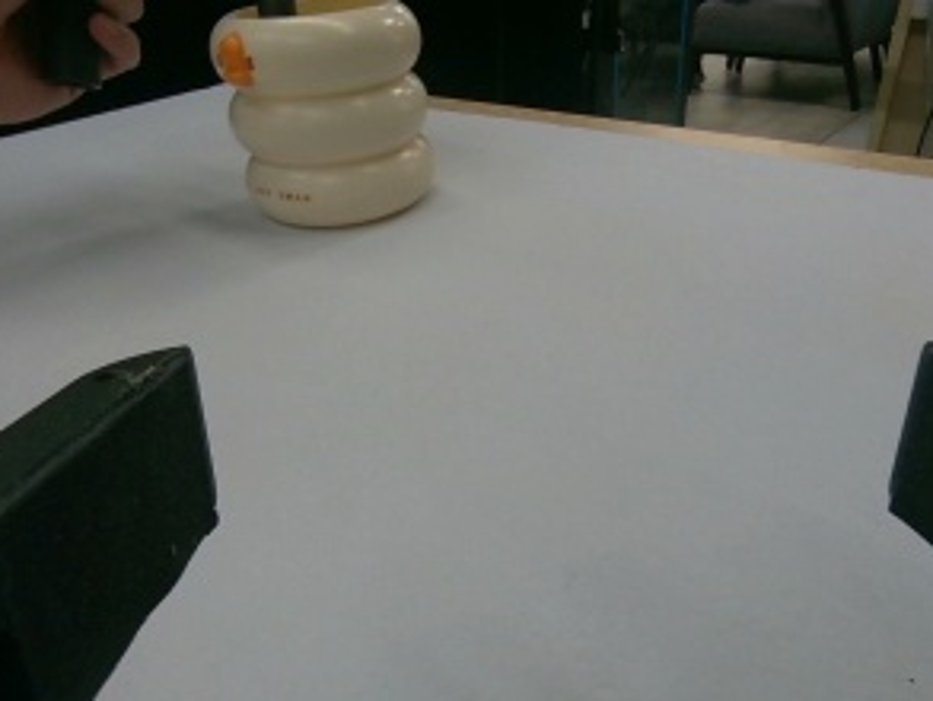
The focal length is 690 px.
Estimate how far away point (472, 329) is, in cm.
27.3
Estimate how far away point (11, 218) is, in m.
0.414
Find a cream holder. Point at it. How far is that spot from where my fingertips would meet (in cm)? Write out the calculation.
Where the fingertips would meet: pixel (556, 435), depth ~ 11.2 cm
Cream holder: pixel (332, 100), depth ~ 33.0 cm
Ahead = object depth - fingertip depth = 33.0 - 11.2 = 21.8 cm
Right of the fingertips ~ -8.9 cm
Down from the fingertips ~ -14.4 cm
Straight-line distance = sqrt(ahead**2 + right**2 + down**2) = sqrt(21.8**2 + (-8.9)**2 + (-14.4)**2) = 27.6 cm
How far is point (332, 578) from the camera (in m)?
0.175
